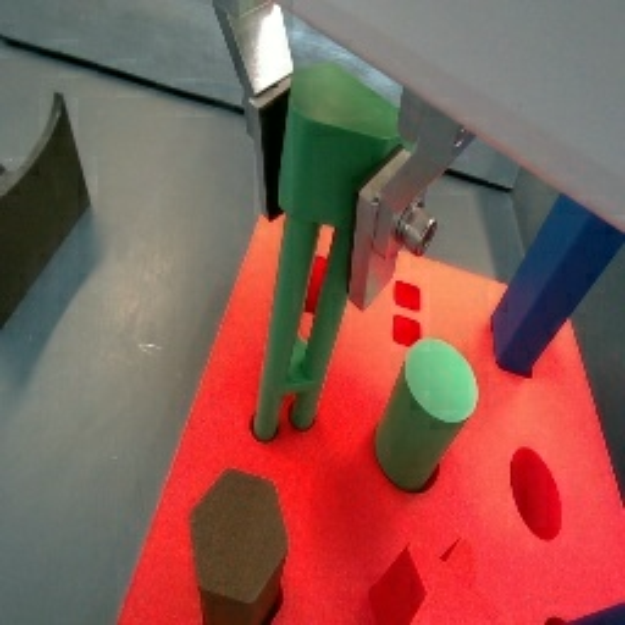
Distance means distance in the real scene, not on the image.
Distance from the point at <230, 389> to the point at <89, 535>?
Best guess: 0.099 metres.

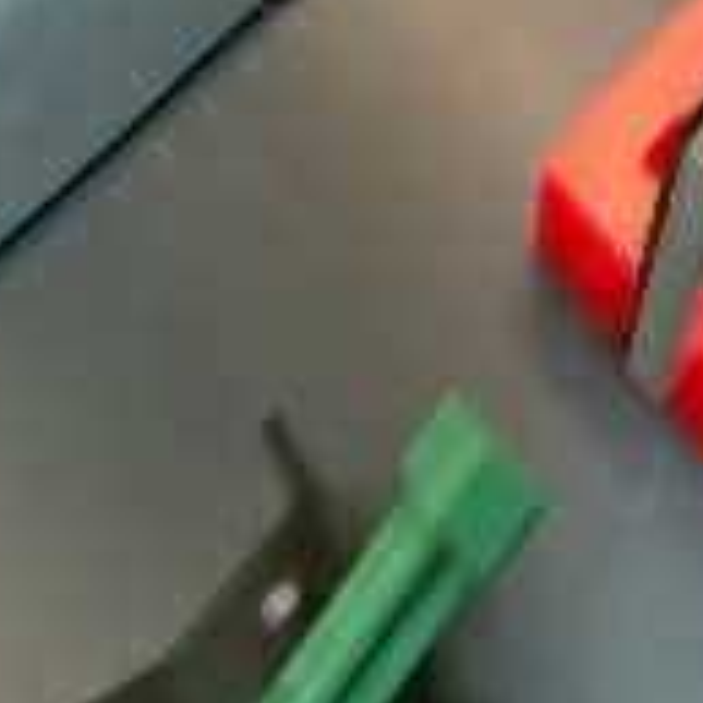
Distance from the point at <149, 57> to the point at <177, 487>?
Best guess: 0.162 metres.

